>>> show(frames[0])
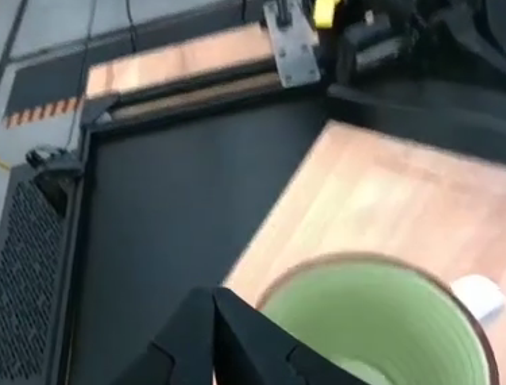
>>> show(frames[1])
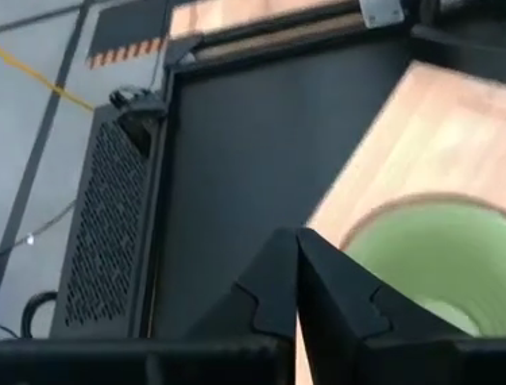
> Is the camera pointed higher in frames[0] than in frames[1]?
yes
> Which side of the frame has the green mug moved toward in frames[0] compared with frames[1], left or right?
left
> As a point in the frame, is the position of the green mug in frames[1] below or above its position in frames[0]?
above
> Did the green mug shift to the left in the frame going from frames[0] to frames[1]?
no
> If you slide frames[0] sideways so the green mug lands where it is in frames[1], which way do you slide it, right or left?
right
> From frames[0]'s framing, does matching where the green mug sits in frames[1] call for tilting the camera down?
yes
